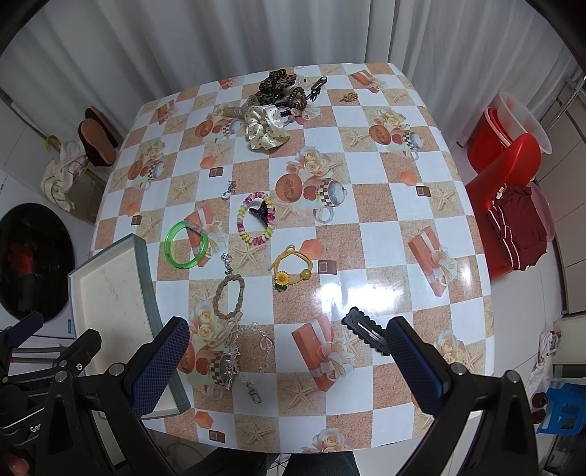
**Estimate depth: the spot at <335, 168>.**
36.1 centimeters.

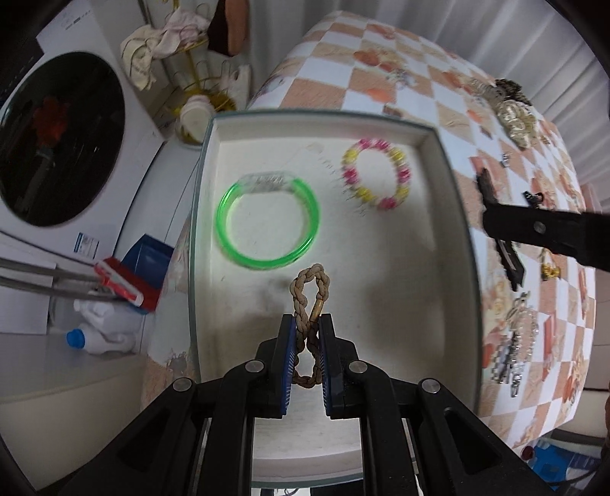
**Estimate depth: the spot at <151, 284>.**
68.6 centimeters.

